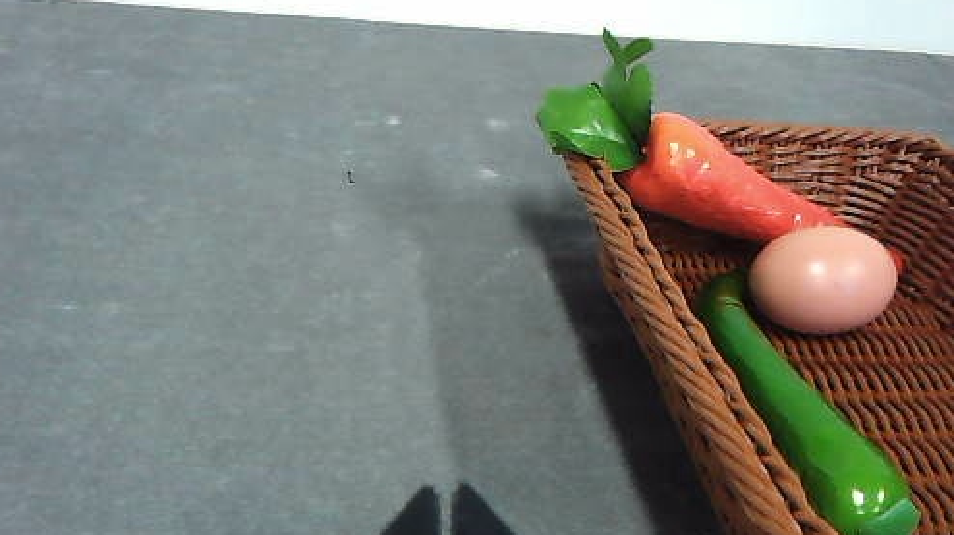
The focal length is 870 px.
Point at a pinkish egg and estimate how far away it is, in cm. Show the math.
Location: (821, 279)
Edges: (822, 226), (822, 333)
Apparent size = 333 - 226 = 107 px
Real size: about 4.4 cm
Depth = focal length * real size / apparent size = 870 * 4.4 / 107 = 35.8 cm
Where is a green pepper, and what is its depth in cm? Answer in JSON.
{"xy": [854, 485], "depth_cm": 25.1}
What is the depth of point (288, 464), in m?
0.297
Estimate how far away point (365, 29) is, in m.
0.703
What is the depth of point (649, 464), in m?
0.314
